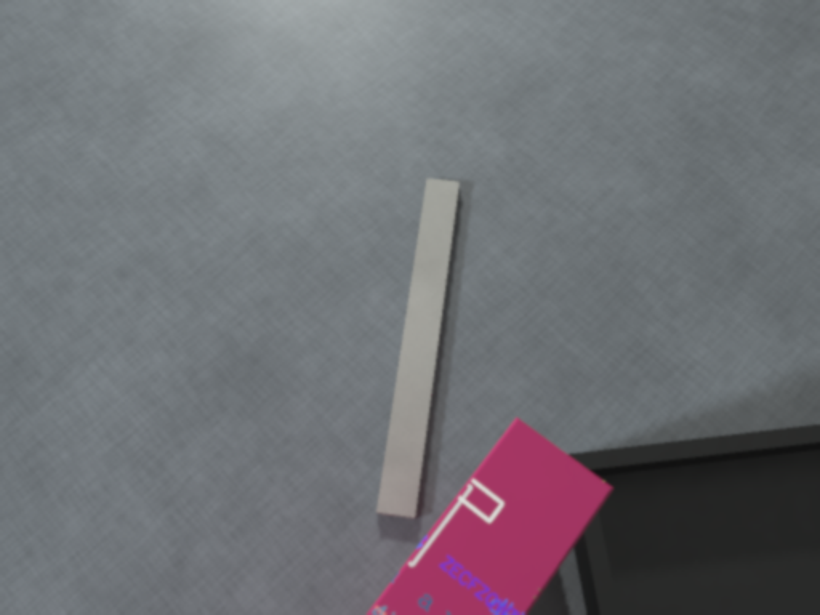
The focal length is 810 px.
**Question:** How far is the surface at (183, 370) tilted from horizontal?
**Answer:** Approximately 0 deg.

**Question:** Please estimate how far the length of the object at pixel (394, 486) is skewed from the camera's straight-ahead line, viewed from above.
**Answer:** Approximately 8 deg.

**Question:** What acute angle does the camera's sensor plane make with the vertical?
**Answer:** Approximately 66 deg.

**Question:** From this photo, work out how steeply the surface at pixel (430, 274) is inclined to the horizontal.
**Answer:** Approximately 0 deg.

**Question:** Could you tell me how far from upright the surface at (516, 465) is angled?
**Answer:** Approximately 90 deg.

